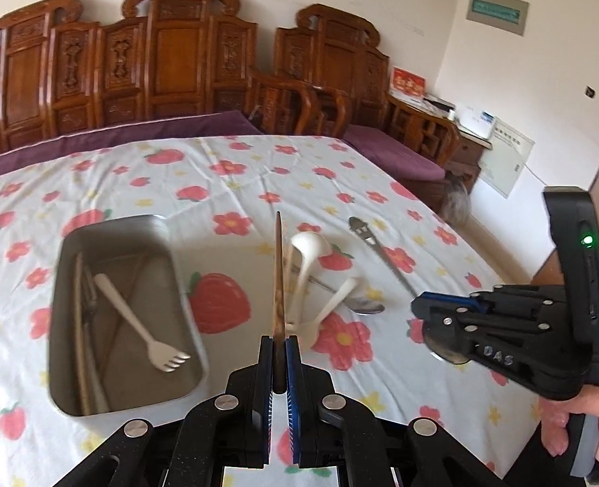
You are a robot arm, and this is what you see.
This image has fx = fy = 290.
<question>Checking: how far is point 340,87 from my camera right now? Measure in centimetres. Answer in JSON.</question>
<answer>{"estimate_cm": 139.6}</answer>
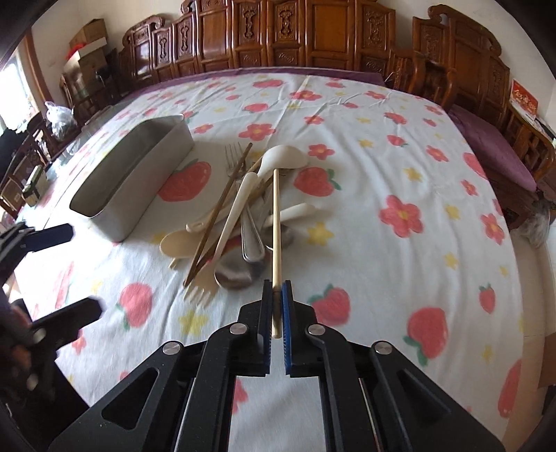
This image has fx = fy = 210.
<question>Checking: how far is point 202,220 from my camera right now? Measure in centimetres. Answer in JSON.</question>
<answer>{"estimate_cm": 22.2}</answer>
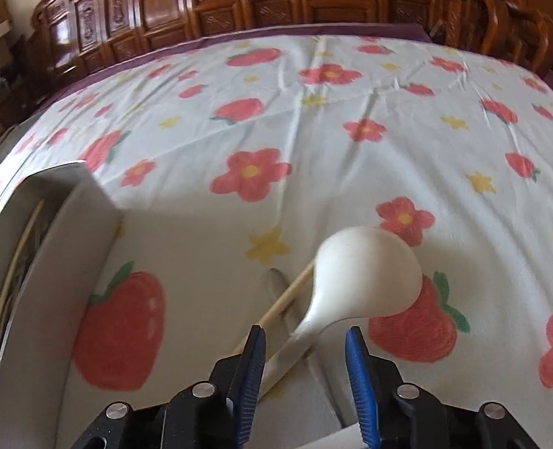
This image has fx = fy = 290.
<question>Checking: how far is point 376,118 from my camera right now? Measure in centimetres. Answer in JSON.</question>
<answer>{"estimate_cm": 23.3}</answer>
